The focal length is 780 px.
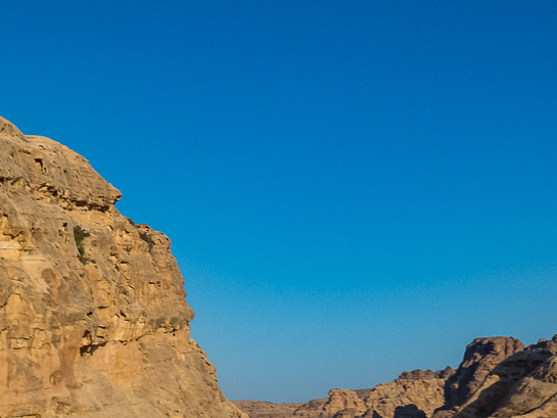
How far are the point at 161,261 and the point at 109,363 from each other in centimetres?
1490

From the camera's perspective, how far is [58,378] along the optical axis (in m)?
40.8

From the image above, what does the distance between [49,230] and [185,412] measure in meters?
15.9

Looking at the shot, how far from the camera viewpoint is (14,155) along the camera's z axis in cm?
4618

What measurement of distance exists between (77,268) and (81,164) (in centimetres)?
1368

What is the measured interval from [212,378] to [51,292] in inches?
916

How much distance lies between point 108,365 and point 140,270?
1018 centimetres

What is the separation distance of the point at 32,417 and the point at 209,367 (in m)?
26.8

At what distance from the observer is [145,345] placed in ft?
176

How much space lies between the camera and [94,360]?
155ft

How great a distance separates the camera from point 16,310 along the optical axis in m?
38.6

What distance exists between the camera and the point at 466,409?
6433 centimetres

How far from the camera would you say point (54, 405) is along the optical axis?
38926mm

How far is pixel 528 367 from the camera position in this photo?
218ft

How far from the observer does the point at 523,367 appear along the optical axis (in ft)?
219

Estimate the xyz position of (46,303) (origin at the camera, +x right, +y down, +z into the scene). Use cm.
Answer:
(-1221, 496, 4034)

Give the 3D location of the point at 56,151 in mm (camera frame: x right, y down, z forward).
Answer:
(-15909, -4061, 55384)

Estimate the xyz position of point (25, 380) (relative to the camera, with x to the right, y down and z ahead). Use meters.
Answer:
(-12.59, 8.54, 37.90)
